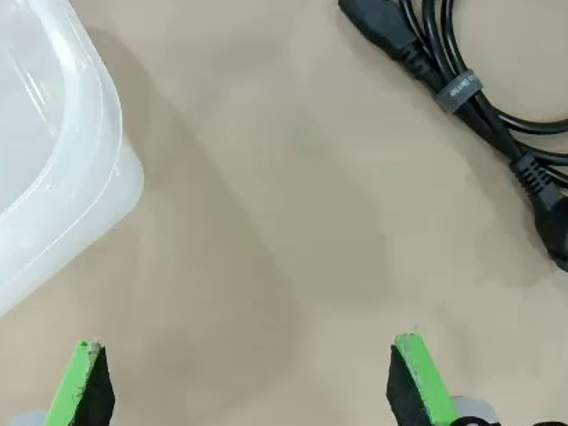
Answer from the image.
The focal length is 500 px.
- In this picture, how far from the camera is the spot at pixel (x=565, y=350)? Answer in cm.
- Around 23.1 cm.
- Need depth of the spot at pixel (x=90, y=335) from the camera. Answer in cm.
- Approximately 24.3 cm.
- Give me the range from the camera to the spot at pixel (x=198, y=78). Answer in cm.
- Somewhere near 25.7 cm.
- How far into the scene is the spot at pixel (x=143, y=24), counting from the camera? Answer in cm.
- 26.4 cm from the camera.
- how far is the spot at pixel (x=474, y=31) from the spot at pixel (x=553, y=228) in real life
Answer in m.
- My estimate is 0.117 m.
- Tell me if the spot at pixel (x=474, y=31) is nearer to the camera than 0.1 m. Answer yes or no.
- No.
